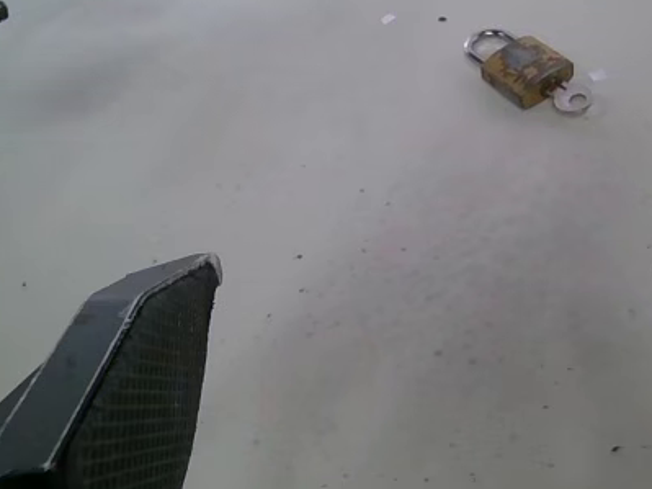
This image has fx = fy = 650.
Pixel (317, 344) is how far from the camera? It's roughly 0.188m from the lens.
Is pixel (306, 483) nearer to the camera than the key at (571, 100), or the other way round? Closer: pixel (306, 483)
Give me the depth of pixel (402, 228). It's about 0.204m away.
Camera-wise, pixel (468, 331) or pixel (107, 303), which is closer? Pixel (107, 303) is in front.
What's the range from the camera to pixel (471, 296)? About 0.181m from the camera.
